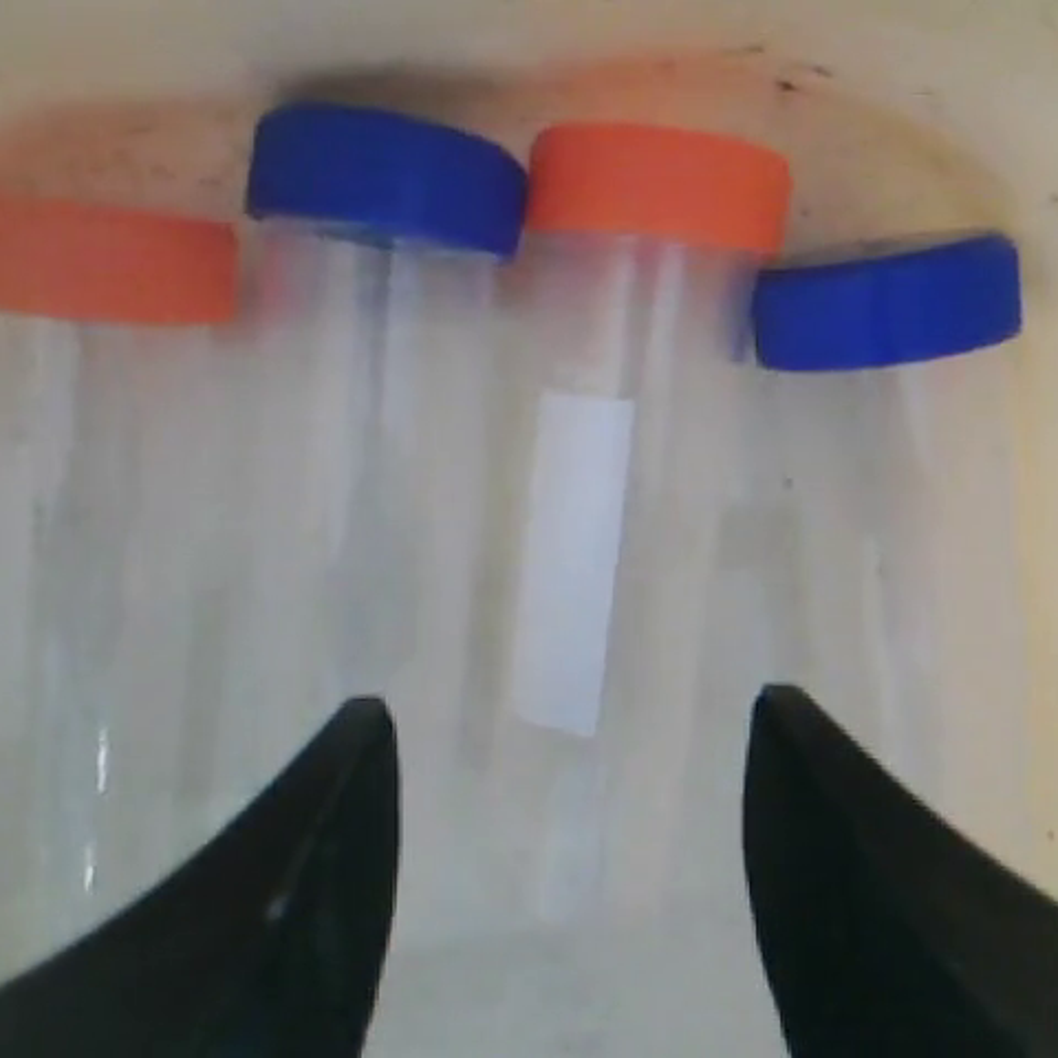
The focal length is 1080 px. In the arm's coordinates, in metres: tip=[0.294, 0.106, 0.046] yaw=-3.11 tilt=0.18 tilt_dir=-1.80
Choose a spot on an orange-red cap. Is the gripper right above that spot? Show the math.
Orange-red cap: at (20, 254)
Where the gripper would land: (551, 635)
Offset right in the image ≈ -0.065 m
Offset up in the image ≈ 0.054 m
Image right, in the arm's axes = (cos(yaw), sin(yaw)) = (cos(-3.11), sin(-3.11)) = (-1.000, -0.032)
Image up, in the arm's axes = (-sin(yaw), cos(yaw)) = (0.032, -1.000)
Move = offset right * image right + offset up * image up = -0.065 * (-1.000, -0.032) + 0.054 * (0.032, -1.000) = (0.067, -0.052) m
New position = tip + move = (0.294, 0.106) + (0.067, -0.052) = (0.361, 0.054) m
Length of the move = sqrt(0.067^2 + (-0.052)^2) = 0.085 m
Lined up (within 0.02 m)? 0.085 >= 0.02, so no
